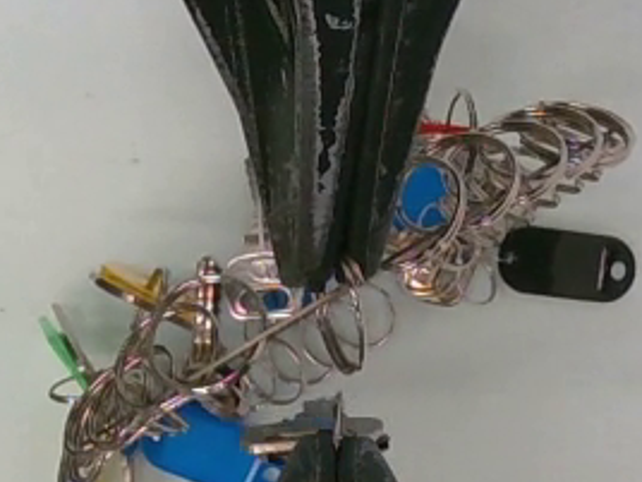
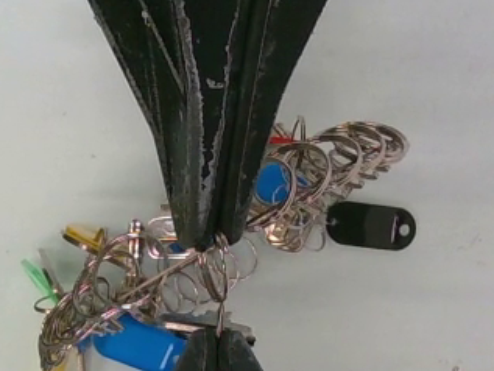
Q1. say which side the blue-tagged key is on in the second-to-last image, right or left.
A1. left

